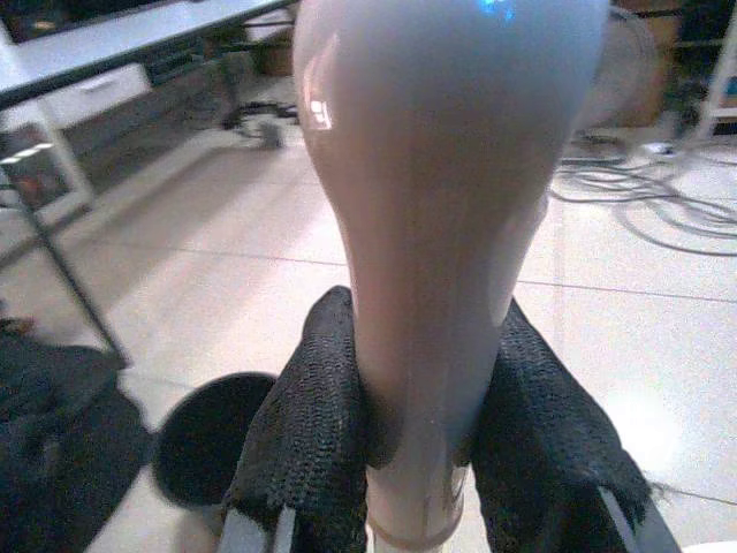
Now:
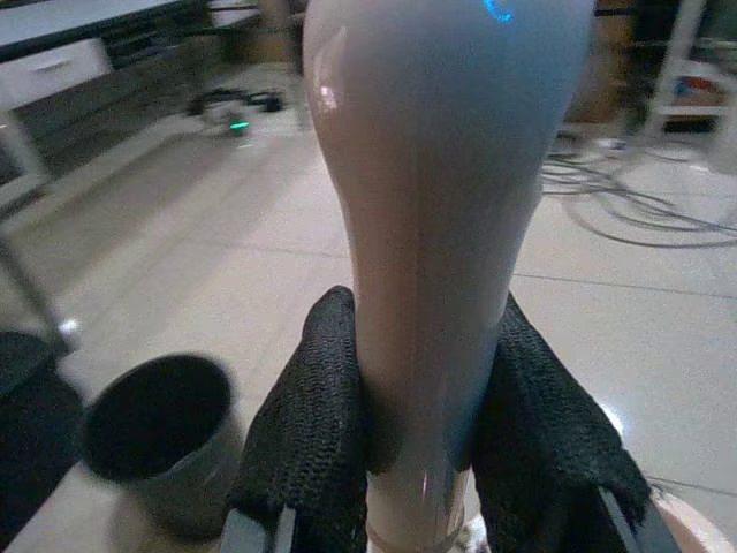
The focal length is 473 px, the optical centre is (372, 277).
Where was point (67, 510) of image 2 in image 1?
[131, 529]
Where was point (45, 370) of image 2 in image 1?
[110, 386]
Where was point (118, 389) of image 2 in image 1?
[183, 409]
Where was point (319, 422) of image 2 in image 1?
on the gripper
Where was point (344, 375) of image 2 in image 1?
on the gripper
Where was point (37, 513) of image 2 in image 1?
[103, 530]
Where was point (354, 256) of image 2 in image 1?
moved
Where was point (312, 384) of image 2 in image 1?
on the gripper
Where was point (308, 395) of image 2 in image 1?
on the gripper
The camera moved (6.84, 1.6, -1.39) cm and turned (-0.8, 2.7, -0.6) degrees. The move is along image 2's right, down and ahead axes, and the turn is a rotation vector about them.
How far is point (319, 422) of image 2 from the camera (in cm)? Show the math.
Match in image 1: it moves with the camera, so can't triangulate
Depth ≈ 5.7 cm
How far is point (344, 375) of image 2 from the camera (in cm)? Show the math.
Match in image 1: it moves with the camera, so can't triangulate
Depth ≈ 6.3 cm
